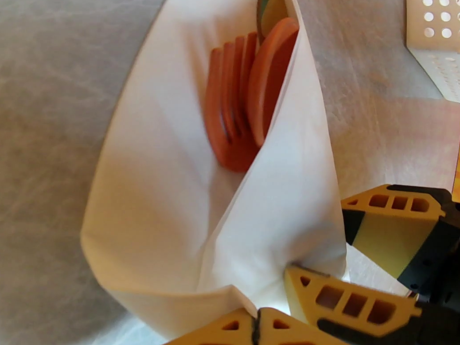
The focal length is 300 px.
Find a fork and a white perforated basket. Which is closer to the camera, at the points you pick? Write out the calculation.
Fork: pixel (228, 131), depth ≈ 9.5 cm
White perforated basket: pixel (451, 15), depth ≈ 16.1 cm
Depths: 9.5 < 16.1
Closer to the camera: fork
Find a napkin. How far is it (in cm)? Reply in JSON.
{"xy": [189, 241], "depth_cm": 10.1}
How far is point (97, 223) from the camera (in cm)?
7.7
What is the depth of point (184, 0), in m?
0.08
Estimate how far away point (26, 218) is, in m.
0.06
